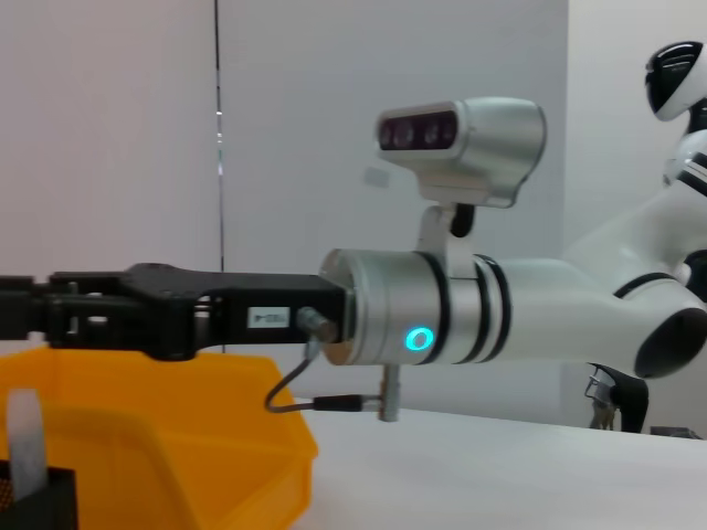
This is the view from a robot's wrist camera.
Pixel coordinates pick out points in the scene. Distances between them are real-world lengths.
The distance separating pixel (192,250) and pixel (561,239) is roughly 411 millimeters.
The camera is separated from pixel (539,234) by 729 millimeters.
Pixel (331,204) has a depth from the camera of 789 millimeters.
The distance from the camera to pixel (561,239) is 723 millimeters.
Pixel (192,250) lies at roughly 777 millimeters from the camera.
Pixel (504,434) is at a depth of 668 millimeters.
